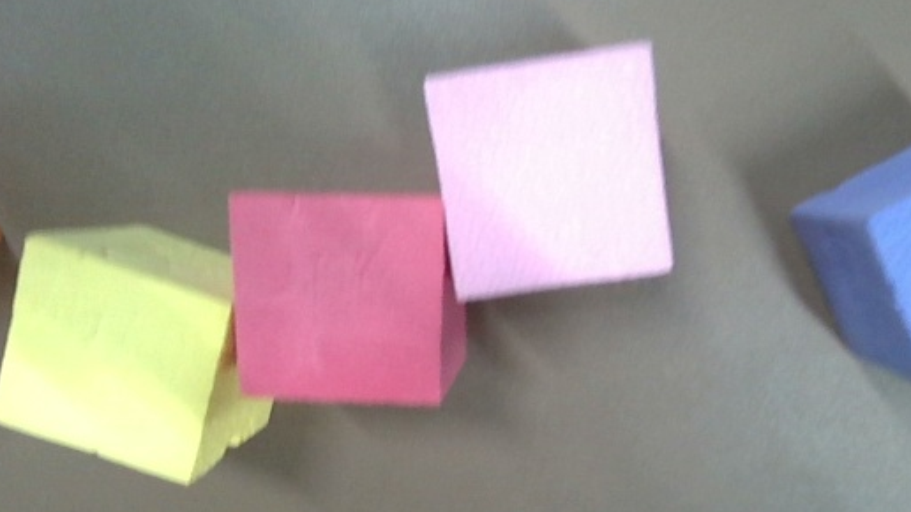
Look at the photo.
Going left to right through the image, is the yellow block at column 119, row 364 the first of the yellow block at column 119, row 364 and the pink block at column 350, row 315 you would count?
yes
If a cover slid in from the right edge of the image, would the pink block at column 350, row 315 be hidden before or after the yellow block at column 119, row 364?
before
